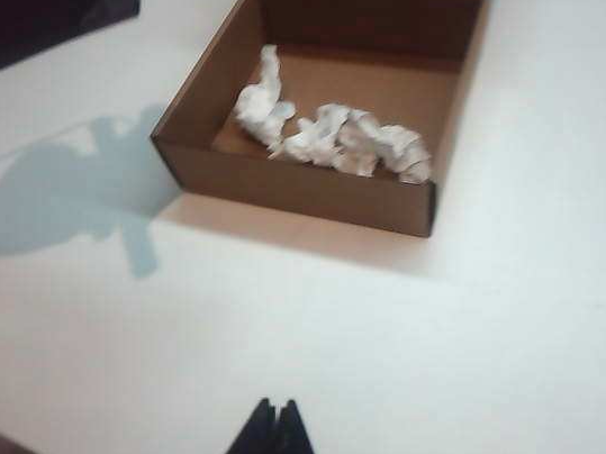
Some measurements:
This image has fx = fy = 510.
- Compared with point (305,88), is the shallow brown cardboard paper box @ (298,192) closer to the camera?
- yes
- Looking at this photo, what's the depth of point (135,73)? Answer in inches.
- about 20.1 inches
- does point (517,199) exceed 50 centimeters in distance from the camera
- no
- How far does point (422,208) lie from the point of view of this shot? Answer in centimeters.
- about 32.2 centimeters
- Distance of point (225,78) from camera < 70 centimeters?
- yes
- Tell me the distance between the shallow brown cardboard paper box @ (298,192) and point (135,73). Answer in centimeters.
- about 25.5 centimeters
